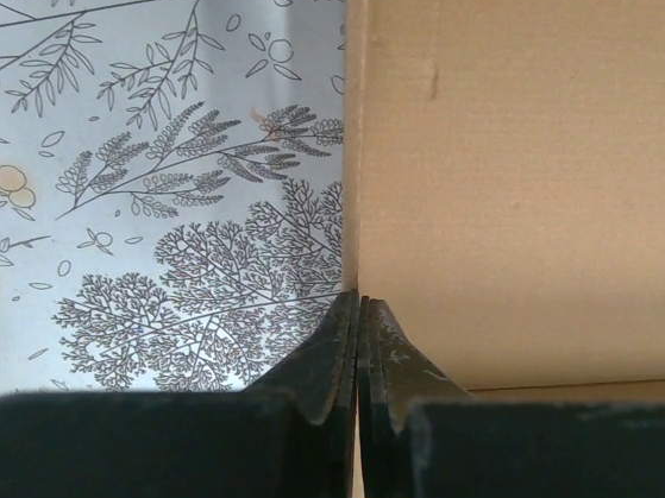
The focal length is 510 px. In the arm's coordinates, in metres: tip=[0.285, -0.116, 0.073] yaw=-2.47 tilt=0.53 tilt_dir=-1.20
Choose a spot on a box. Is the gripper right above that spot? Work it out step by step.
Box: pixel (609, 120)
Going straight down, the gripper lands at: (341, 238)
Error right in the image ≈ 0.104 m
Error up in the image ≈ 0.045 m
Image right, in the arm's axes = (cos(yaw), sin(yaw)) = (cos(-2.47), sin(-2.47)) = (-0.783, -0.622)
Image up, in the arm's axes = (-sin(yaw), cos(yaw)) = (0.622, -0.783)
Move = error right * image right + error up * image up = 0.104 * (-0.783, -0.622) + 0.045 * (0.622, -0.783) = (-0.053, -0.100) m
New position = tip + move = (0.285, -0.116) + (-0.053, -0.100) = (0.232, -0.216) m
Length of the move = sqrt((-0.053)^2 + (-0.100)^2) = 0.113 m
Lined up (within 0.02 m)? 0.113 >= 0.02, so no
